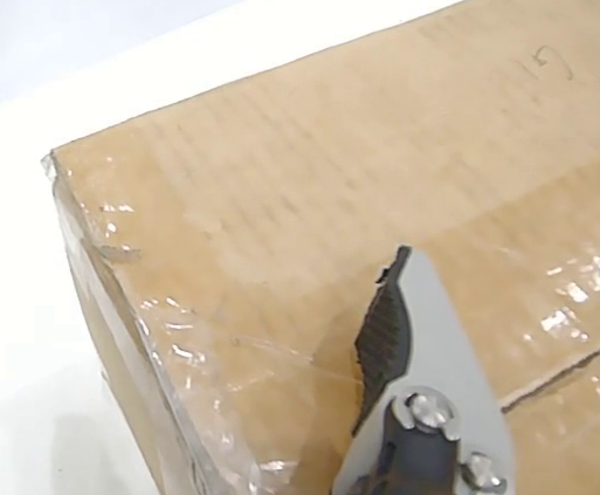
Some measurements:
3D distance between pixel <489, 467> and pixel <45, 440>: 228 millimetres.
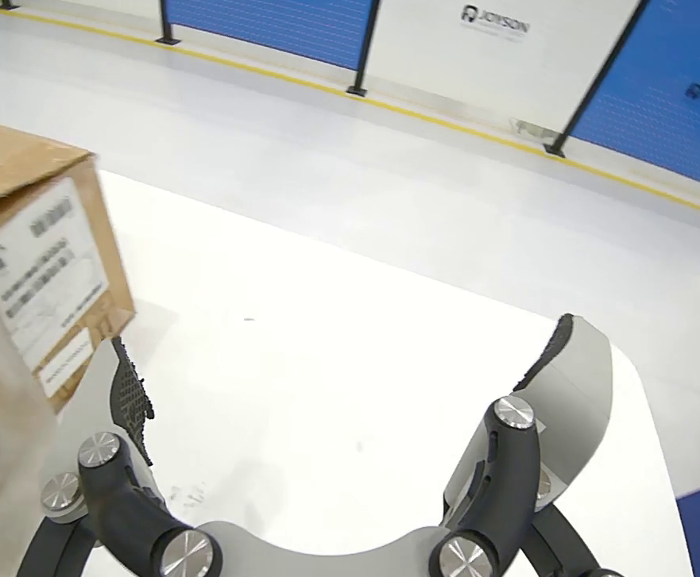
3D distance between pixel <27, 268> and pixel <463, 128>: 2796 millimetres.
